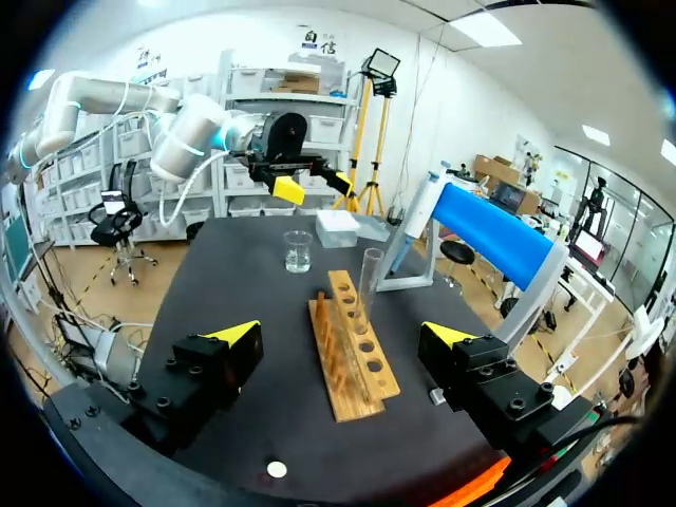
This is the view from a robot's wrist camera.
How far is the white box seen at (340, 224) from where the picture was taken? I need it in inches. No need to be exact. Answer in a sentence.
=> The camera sees the white box seen at (340, 224) at a depth of 25 in.
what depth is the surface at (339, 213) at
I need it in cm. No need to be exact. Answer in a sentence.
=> From the lens, the surface at (339, 213) is about 69 cm away.
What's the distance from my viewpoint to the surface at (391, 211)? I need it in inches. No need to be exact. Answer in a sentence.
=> The estimated depth of the surface at (391, 211) from the camera is 110 in.
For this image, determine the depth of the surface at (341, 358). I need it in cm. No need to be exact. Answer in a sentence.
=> In camera coordinates, the surface at (341, 358) has a depth of 32 cm.
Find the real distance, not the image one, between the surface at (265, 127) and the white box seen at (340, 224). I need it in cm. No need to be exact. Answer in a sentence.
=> Measured point to point, the surface at (265, 127) and the white box seen at (340, 224) are 38 cm apart.
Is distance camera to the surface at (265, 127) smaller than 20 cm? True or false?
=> False.
